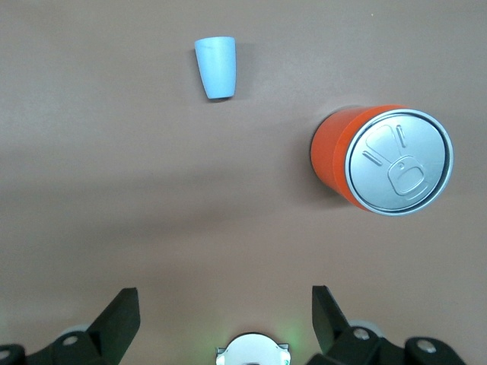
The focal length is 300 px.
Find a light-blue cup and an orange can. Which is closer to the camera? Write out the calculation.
Light-blue cup: at (215, 51), depth ≈ 53.8 cm
Orange can: at (384, 156), depth ≈ 44.1 cm
Comparison: 44.1 < 53.8
Closer to the camera: orange can
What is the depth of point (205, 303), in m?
0.72
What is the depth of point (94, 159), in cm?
64.8
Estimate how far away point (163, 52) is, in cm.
60.1
